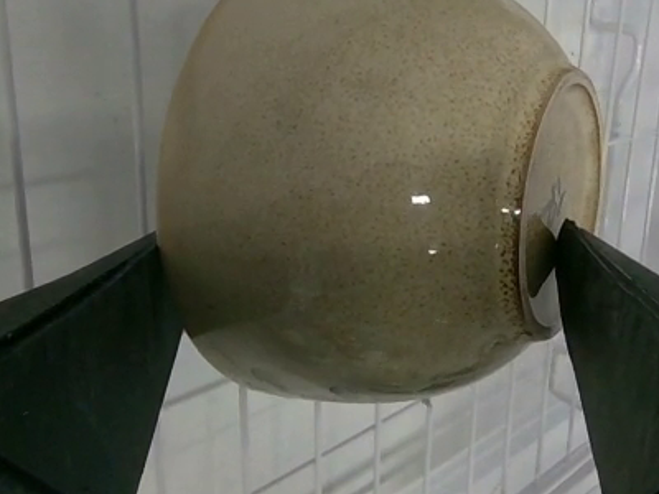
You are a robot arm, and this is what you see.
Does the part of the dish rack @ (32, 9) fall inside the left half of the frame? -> yes
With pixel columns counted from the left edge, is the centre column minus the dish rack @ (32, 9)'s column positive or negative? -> positive
